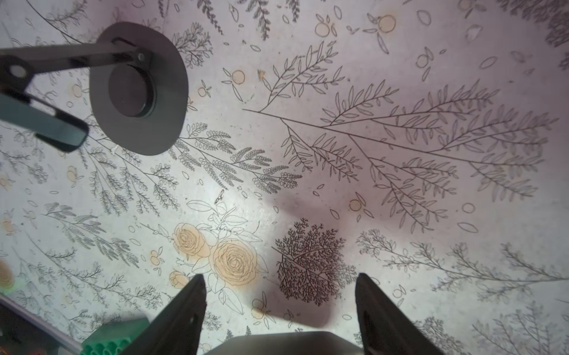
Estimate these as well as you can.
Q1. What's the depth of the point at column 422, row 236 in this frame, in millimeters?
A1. approx. 124 millimetres

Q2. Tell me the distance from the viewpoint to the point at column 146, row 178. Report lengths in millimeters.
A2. approx. 159 millimetres

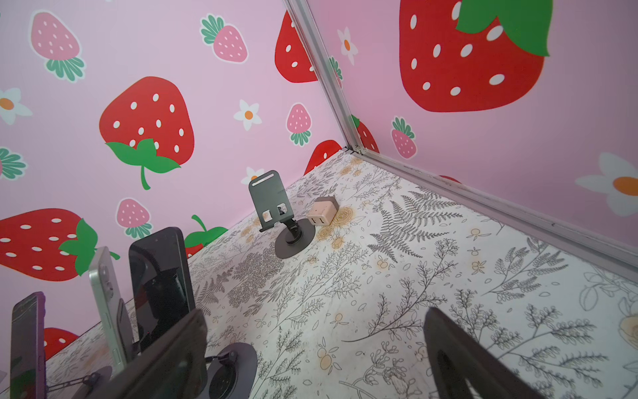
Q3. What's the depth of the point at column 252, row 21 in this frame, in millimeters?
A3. approx. 477 millimetres

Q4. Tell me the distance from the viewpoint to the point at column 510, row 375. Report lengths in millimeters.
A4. approx. 60 millimetres

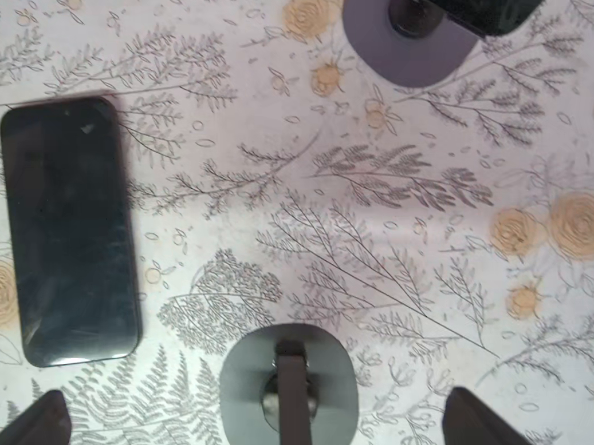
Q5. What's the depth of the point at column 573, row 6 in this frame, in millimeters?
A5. approx. 250 millimetres

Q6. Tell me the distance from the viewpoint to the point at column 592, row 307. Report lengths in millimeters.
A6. approx. 256 millimetres

